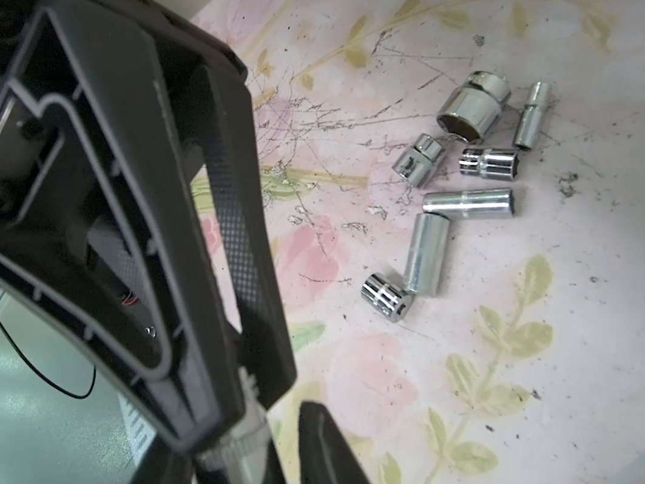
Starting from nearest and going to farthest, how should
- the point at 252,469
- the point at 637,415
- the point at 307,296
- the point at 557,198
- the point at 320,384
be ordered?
1. the point at 252,469
2. the point at 637,415
3. the point at 557,198
4. the point at 320,384
5. the point at 307,296

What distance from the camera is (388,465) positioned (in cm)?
27.5

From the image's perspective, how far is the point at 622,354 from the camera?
0.230 meters

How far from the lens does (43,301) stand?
0.268 feet

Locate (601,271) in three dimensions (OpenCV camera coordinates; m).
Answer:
(0.135, 0.011, 0.239)

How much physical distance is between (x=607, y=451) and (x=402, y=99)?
220mm

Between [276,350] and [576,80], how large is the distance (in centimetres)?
25.3

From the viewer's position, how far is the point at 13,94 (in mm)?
71

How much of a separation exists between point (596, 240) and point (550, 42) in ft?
0.382

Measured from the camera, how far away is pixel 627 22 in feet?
0.831

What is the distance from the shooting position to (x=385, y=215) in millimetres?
309

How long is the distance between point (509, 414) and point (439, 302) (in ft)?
0.206

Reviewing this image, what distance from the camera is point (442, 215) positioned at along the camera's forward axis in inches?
10.79

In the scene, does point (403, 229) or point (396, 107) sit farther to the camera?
point (396, 107)

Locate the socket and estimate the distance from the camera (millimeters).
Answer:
[242, 474], 77 millimeters

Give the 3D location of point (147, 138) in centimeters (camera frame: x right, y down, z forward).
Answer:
(-3.4, -1.9, 7.3)

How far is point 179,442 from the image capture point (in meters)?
0.074

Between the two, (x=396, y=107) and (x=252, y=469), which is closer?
(x=252, y=469)
